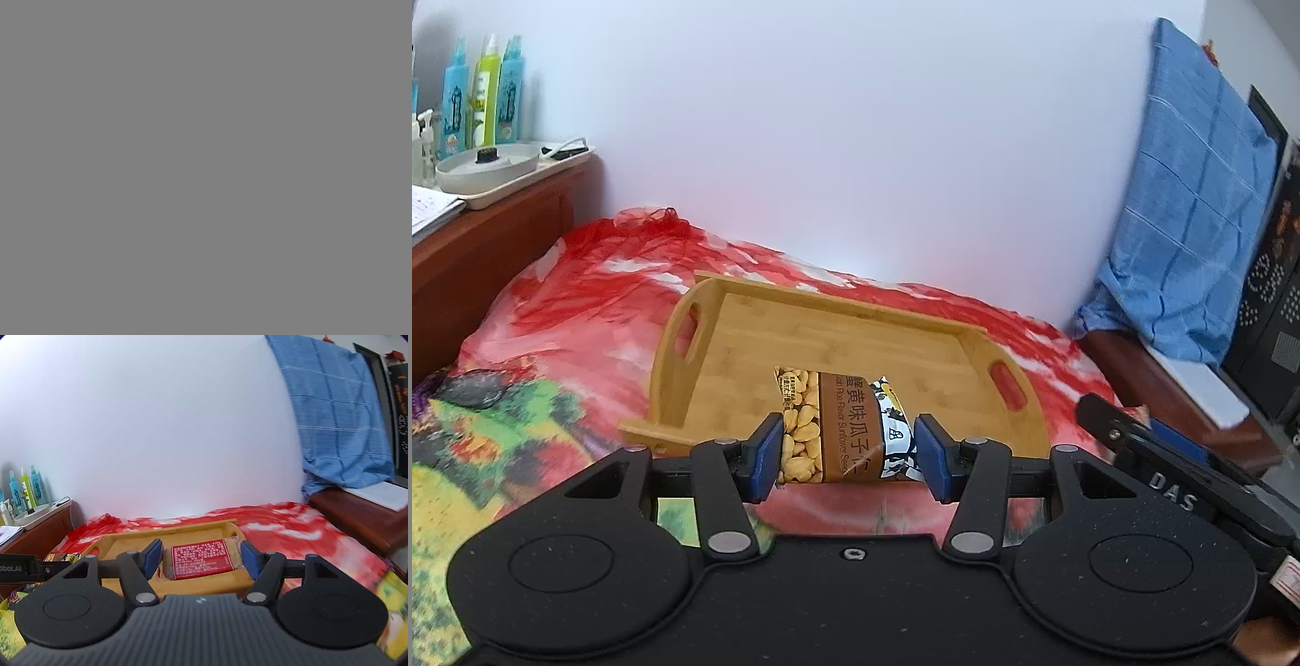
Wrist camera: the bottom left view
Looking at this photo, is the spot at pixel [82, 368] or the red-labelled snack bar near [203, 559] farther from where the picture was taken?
The spot at pixel [82, 368].
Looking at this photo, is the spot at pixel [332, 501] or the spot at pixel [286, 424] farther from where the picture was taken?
The spot at pixel [286, 424].
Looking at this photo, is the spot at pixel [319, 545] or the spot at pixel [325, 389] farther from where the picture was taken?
The spot at pixel [325, 389].
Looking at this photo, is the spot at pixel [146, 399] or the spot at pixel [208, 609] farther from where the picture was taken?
The spot at pixel [146, 399].
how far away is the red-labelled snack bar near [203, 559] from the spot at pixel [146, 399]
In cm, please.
Approx. 64.1 cm.
